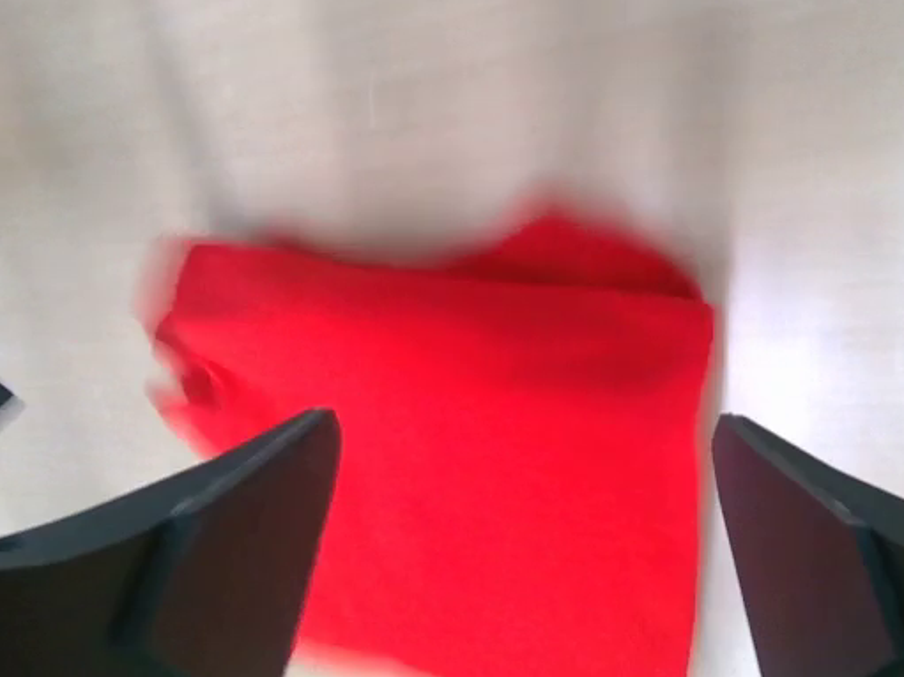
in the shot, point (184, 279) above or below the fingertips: Above.
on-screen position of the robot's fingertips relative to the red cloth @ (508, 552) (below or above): Above.
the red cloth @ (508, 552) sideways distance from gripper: 0.3 in left.
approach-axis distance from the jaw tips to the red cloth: 1.4 in.
